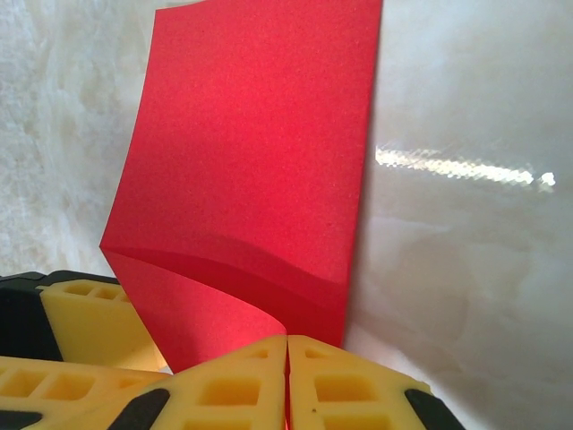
Query: Tell me which of pixel column 74, row 247 and pixel column 442, row 157 sits nearer to the lens.
Result: Pixel column 442, row 157.
Query: Tell me which of pixel column 474, row 116 and pixel column 262, row 193 is more distant from the lens.
Result: Pixel column 262, row 193.
Query: Please compute the straight-line distance between pixel column 262, row 193 and pixel column 442, row 157. Measure in m.
Result: About 0.054 m.
Query: Pixel column 303, row 176 or pixel column 151, row 64: which one is nearer the camera?
Result: Pixel column 303, row 176.
Query: How far from the camera would you say pixel column 240, row 254 is? Measure in m.
Result: About 0.118 m.
Query: Next, the distance between pixel column 74, row 247 and pixel column 474, row 116. Measure in m.
Result: About 0.260 m.
